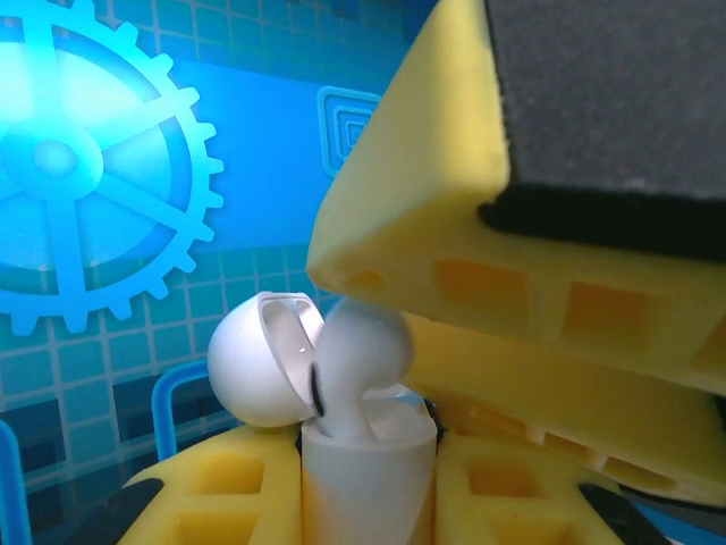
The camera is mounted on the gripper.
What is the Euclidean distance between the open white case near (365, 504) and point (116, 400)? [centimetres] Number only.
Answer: 39.6
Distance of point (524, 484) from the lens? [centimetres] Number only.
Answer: 7.1
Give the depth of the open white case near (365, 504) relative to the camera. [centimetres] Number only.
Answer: 7.1
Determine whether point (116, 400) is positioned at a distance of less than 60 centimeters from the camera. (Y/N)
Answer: Y
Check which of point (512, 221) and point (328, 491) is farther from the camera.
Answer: point (328, 491)
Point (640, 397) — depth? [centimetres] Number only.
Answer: 6.9
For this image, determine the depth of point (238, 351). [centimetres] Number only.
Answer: 7.7
